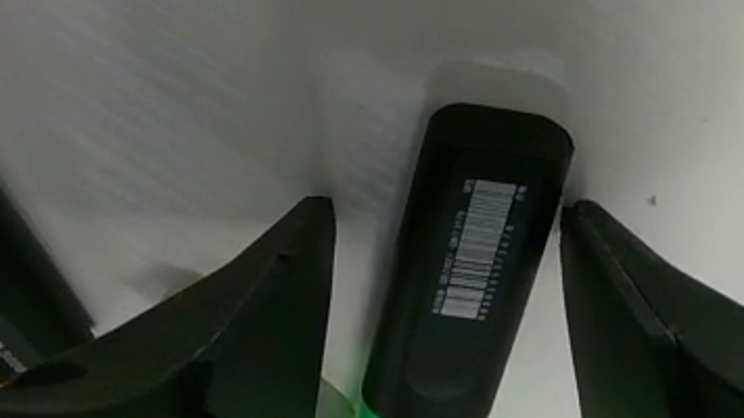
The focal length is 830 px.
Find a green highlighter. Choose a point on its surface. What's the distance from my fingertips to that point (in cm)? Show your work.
Where the fingertips would meet: pixel (444, 209), depth ≈ 14.9 cm
Green highlighter: pixel (483, 199), depth ≈ 13.2 cm
Ahead = object depth - fingertip depth = 13.2 - 14.9 = -1.7 cm
Right of the fingertips ≈ 0.7 cm
Down from the fingertips ≈ -0.4 cm
Straight-line distance = sqrt(ahead^2 + right^2 + down^2) = sqrt((-1.7)^2 + 0.7^2 + (-0.4)^2) = 1.9 cm
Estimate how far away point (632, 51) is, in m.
0.128
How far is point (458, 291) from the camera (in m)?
0.143
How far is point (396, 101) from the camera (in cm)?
13.4
